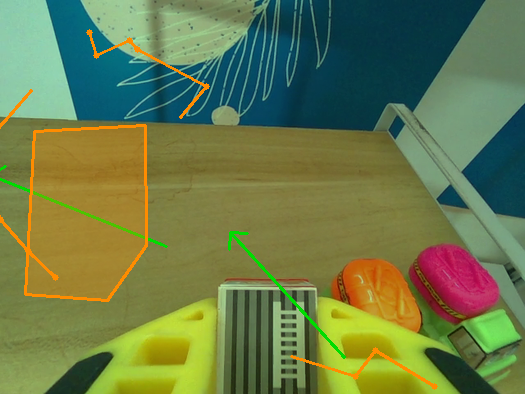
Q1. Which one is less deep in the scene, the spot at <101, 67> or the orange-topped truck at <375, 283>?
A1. the orange-topped truck at <375, 283>

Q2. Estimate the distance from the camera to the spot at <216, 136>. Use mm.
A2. 199mm

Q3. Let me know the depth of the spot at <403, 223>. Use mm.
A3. 183mm

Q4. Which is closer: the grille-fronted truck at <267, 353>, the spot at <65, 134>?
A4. the grille-fronted truck at <267, 353>

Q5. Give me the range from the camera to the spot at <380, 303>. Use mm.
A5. 106mm

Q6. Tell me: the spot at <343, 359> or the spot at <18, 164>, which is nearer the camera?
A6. the spot at <343, 359>

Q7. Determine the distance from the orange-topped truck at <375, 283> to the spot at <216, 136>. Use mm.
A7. 130mm

